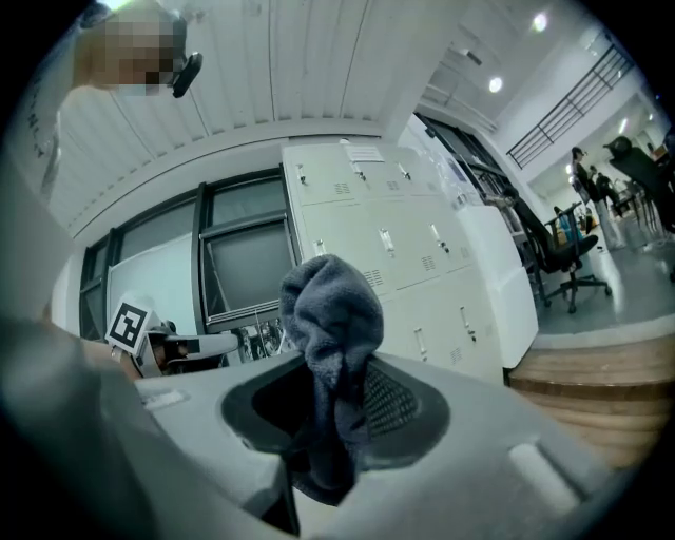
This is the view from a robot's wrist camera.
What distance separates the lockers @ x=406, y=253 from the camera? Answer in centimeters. Looks like 67.2 centimeters.
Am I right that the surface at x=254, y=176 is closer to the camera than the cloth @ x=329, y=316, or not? nope
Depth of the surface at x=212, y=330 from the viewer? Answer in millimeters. Somewhere near 1061 millimeters.
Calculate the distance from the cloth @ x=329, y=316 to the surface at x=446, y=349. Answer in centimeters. roughly 76.8 centimeters
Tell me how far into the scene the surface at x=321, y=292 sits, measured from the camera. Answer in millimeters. Estimated at 78 millimeters.
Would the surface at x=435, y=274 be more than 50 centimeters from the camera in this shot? yep
